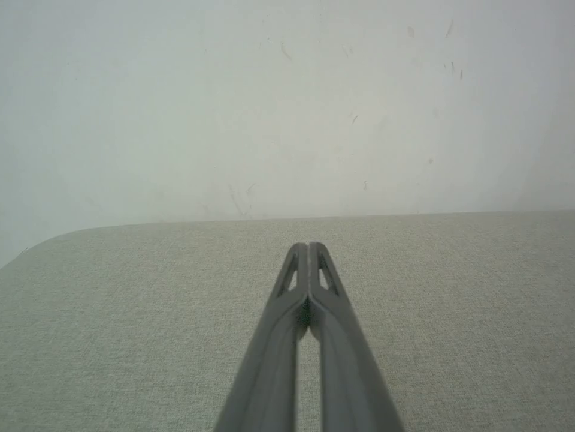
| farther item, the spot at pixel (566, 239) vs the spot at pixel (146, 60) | the spot at pixel (146, 60) |
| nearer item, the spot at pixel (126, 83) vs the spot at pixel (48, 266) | the spot at pixel (48, 266) |
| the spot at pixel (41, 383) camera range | 23 cm |
